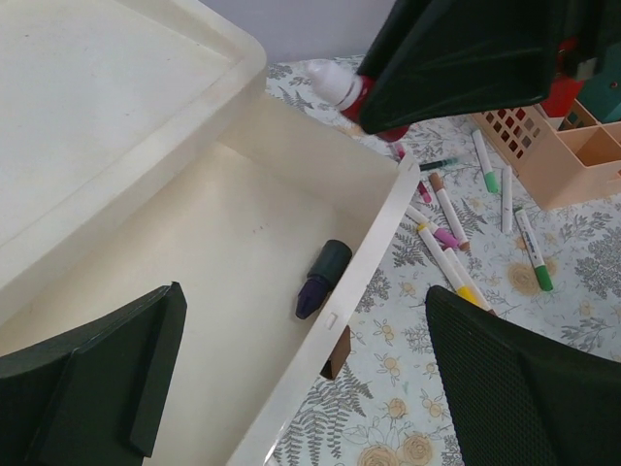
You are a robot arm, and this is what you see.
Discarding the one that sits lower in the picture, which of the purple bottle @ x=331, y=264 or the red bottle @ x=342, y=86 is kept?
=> the red bottle
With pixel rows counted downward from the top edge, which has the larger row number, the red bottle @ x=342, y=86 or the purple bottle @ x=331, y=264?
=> the purple bottle
